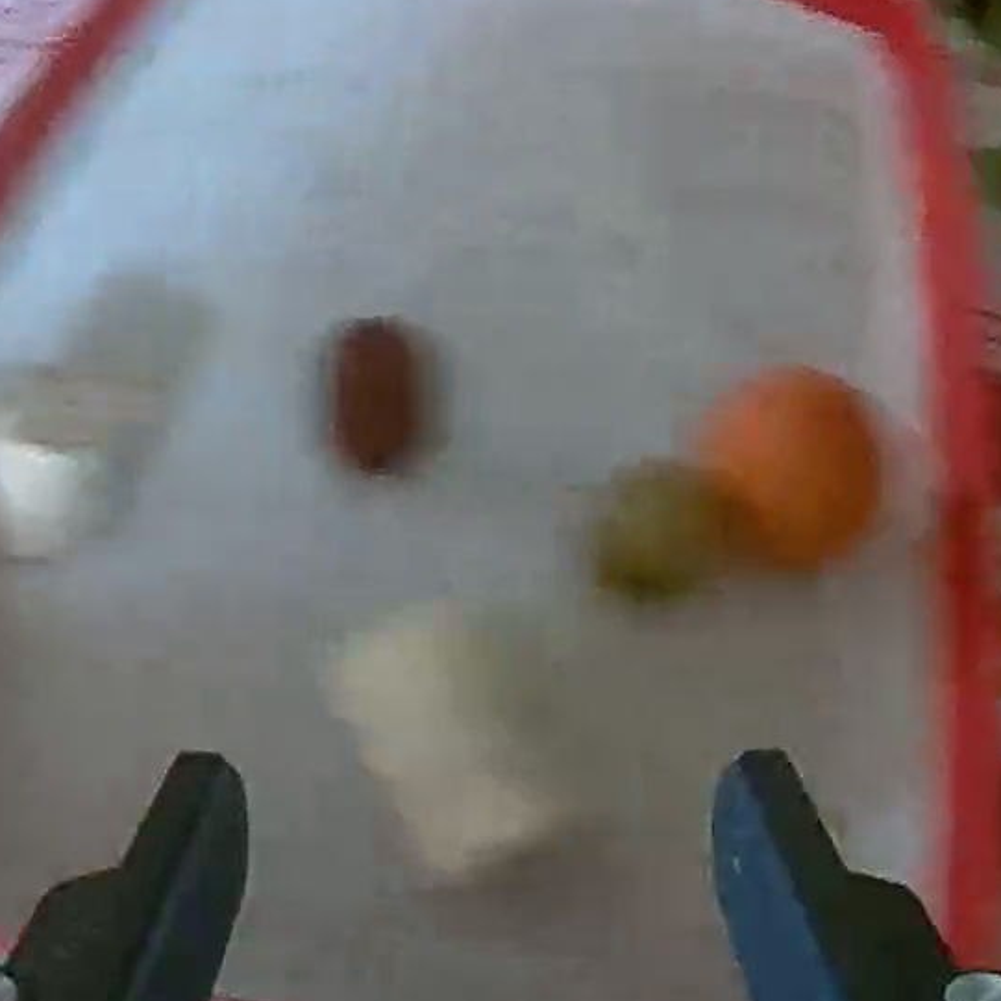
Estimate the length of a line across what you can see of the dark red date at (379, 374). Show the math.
True size ≈ 2.9 cm
Edges: (379, 319), (379, 476)
Size in pixels = 476 - 319 = 157 px
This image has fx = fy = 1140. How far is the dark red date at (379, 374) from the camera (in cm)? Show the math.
Depth = focal length * true size / size in pixels = 1140 * 2.9 / 157 = 21.1 cm
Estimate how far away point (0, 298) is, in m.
0.21
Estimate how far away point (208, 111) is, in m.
0.26
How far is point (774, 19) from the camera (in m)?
0.31
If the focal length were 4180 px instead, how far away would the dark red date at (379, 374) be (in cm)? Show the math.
Depth = focal length * true size / size in pixels = 4180 * 2.9 / 157 = 77.2 cm
